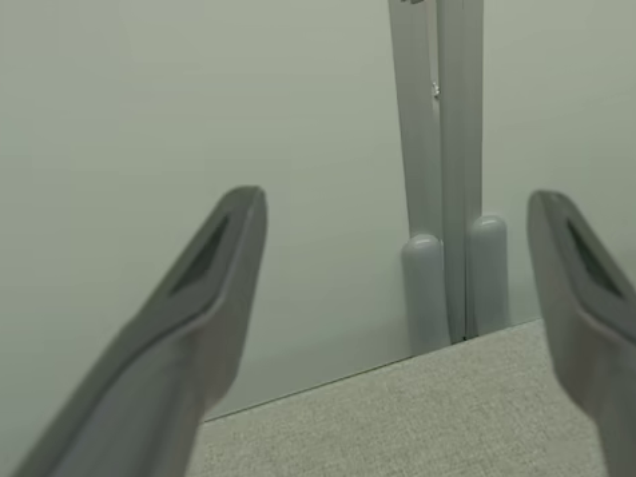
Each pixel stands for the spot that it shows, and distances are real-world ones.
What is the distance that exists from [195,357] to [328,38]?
0.44 m

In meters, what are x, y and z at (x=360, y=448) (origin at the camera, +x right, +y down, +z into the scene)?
(0.020, 0.095, 0.306)

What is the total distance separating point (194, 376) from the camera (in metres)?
0.08

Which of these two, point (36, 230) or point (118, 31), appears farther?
point (36, 230)

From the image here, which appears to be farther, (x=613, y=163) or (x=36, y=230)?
(x=613, y=163)

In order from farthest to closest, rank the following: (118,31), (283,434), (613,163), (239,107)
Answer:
(613,163), (239,107), (118,31), (283,434)

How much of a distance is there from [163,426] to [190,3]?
436mm

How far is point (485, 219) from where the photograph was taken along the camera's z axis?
0.62 m

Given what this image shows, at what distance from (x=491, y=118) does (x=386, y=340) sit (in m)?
0.26

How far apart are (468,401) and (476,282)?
1.144ft

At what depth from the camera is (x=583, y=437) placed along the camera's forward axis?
288mm

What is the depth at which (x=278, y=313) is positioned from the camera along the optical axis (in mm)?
631

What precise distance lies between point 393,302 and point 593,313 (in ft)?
1.90

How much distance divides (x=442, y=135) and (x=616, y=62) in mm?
171

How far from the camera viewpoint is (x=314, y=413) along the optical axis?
0.33 metres

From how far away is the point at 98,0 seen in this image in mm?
447

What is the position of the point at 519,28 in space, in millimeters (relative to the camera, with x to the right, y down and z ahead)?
(168, -175, 516)

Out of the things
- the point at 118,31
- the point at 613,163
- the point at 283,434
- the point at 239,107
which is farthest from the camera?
the point at 613,163

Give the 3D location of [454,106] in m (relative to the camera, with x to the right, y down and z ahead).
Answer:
(0.119, -0.114, 0.547)

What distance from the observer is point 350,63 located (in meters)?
0.51

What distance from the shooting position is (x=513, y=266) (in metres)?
0.66

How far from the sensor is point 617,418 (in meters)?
0.07
